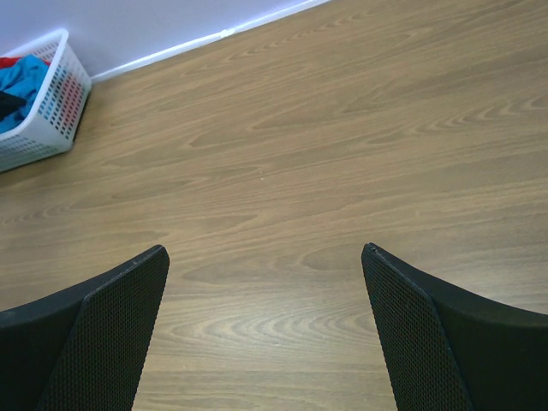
The distance from the camera to the basket at (51, 103) is 59.4 cm.
Seen from the camera, the spot at pixel (312, 47) lies at a depth of 52.5 cm.
The distance from the spot at pixel (331, 70) to the basket at (51, 103) is 49.4 cm.
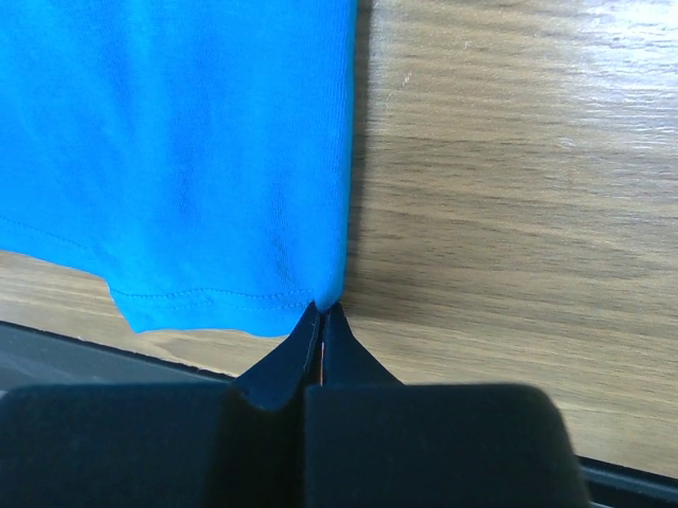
The distance from the camera to the spot at pixel (197, 216) is 13.0 cm.
Seen from the camera, the spot at pixel (363, 215) lies at a depth of 11.6 cm.
The distance from the spot at pixel (648, 82) to the teal shirt at (181, 147) is 10.7 cm.
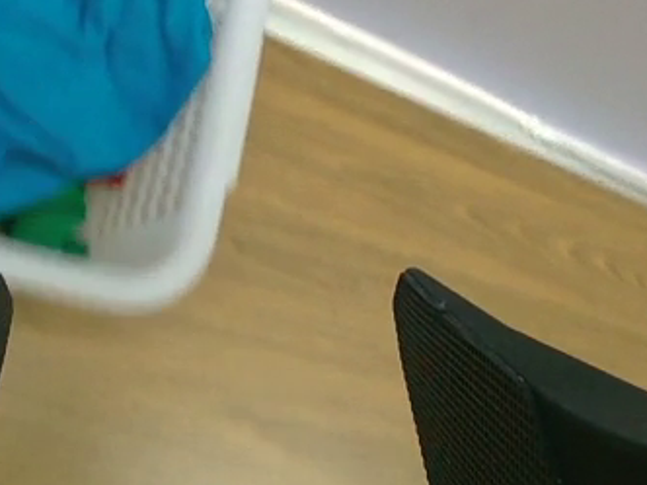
The distance from the camera to the spot at pixel (447, 318) is 12.2 cm.
Seen from the camera, the spot at pixel (96, 277) lies at a depth of 27.9 cm.
The distance from the spot at pixel (41, 281) to the spot at pixel (119, 349) is 12.0 cm.
